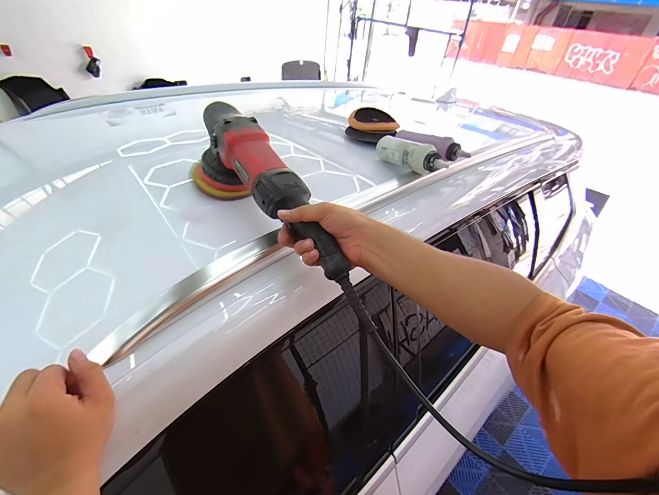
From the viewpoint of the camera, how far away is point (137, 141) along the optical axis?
2404 millimetres

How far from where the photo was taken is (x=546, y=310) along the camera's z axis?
32.9 centimetres

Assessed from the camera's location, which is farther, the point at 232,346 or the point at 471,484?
the point at 471,484

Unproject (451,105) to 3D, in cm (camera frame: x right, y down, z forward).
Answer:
(58.4, -68.2, 146.8)

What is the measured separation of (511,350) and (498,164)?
2.183 metres

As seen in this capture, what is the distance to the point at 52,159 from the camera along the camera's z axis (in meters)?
2.097

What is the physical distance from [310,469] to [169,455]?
1.087 feet

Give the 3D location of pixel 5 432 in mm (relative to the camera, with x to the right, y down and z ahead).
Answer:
(-266, 152, 251)

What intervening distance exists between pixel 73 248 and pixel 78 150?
4.853ft

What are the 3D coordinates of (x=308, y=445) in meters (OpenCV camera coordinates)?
(-0.051, 0.486, 0.753)

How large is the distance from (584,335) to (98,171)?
2.455m

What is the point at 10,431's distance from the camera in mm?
250

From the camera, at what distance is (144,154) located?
87.03 inches

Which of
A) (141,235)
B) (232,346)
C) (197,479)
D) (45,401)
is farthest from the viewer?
(141,235)

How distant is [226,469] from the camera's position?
2.199 feet

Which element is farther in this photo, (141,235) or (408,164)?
(141,235)

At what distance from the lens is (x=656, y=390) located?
20.9 centimetres

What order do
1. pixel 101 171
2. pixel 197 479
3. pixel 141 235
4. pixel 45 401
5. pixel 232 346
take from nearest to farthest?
pixel 45 401 < pixel 232 346 < pixel 197 479 < pixel 141 235 < pixel 101 171

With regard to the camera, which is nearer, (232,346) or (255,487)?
(232,346)

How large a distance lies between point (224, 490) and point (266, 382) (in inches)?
9.41

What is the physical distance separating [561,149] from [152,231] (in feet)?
8.895

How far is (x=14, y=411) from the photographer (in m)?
0.255

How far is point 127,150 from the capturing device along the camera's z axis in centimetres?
230.2
